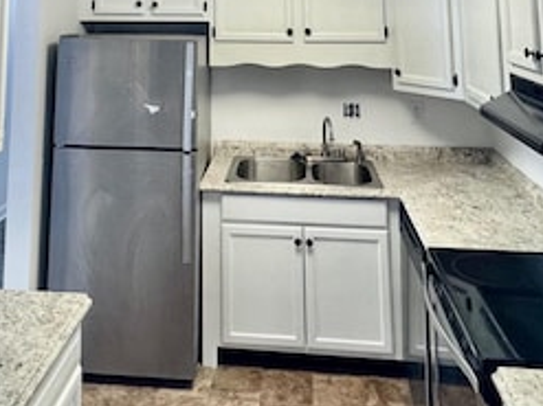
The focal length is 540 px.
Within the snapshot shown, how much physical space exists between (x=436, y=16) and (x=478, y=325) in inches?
67.8

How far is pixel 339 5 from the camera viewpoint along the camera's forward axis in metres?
2.96

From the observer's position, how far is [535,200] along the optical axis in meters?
2.58

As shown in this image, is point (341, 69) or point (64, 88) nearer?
point (64, 88)

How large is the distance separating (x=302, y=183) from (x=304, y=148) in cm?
52

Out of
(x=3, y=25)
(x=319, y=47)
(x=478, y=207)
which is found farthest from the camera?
(x=319, y=47)

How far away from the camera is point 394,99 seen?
10.9ft

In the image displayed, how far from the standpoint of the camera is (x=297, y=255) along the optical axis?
9.46 ft

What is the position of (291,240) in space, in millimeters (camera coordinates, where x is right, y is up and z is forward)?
(102, -182, 2874)

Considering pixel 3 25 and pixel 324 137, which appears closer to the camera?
pixel 3 25

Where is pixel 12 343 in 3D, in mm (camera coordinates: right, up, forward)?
(-691, -366, 1479)

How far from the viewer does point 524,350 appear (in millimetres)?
1472

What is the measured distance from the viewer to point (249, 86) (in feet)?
11.1

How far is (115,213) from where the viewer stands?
111 inches

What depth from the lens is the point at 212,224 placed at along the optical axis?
2919 millimetres

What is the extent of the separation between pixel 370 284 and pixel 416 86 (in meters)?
1.08

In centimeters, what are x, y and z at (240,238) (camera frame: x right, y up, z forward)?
(-17, -17, 291)

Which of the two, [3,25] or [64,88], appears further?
[64,88]

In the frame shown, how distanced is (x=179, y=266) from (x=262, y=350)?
2.19ft

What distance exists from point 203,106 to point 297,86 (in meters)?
0.69

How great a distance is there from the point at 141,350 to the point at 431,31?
2.23m

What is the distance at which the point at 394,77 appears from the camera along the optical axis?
3016mm

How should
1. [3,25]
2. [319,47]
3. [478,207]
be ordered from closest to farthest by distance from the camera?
[3,25]
[478,207]
[319,47]
